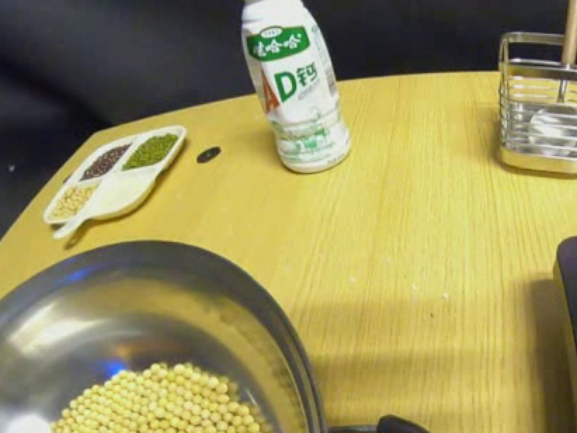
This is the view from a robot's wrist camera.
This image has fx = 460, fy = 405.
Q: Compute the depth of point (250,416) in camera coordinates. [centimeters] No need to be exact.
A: 21 centimeters from the camera.
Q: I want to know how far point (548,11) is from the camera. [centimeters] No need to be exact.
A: Close to 51 centimeters.
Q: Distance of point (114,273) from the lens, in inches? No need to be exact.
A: Approximately 10 inches.
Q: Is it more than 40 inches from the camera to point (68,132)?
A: Nope
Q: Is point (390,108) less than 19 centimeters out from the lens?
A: Nope
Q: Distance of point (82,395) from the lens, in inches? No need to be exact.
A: Maybe 10 inches.
